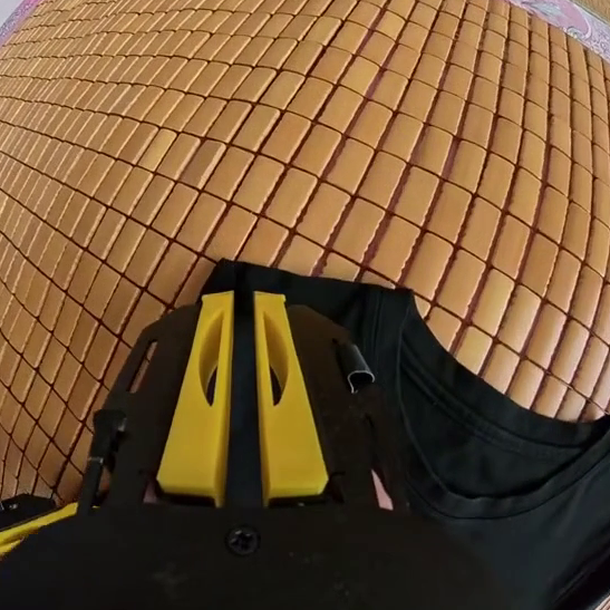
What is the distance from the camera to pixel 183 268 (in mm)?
234

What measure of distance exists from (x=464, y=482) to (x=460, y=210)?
7.76 inches

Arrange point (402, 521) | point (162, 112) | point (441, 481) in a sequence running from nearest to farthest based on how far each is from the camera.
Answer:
point (402, 521) < point (441, 481) < point (162, 112)

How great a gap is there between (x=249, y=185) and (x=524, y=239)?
8.79 inches

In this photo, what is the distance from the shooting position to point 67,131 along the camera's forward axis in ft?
0.90

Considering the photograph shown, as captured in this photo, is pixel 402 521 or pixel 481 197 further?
pixel 481 197

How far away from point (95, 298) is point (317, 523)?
0.27 meters

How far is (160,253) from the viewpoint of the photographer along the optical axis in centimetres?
23.8

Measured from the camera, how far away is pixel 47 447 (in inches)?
8.95

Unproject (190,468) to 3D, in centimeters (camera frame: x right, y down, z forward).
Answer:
(-2.3, 3.5, 5.9)

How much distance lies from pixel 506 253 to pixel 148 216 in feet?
0.96

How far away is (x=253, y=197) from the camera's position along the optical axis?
9.25 inches

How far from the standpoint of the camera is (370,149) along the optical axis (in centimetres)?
23.2

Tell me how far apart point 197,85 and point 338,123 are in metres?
0.15

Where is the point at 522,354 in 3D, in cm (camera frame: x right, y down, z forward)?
(16.2, 3.6, 20.3)

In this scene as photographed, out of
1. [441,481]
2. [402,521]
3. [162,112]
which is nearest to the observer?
[402,521]

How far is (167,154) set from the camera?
9.78 inches

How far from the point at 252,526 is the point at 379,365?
170mm

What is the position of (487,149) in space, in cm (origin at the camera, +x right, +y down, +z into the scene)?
(15.9, -12.5, 22.4)

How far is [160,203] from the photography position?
0.24 m

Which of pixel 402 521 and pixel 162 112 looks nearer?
pixel 402 521

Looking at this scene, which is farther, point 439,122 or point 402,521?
point 439,122

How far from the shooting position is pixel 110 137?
26.2 centimetres
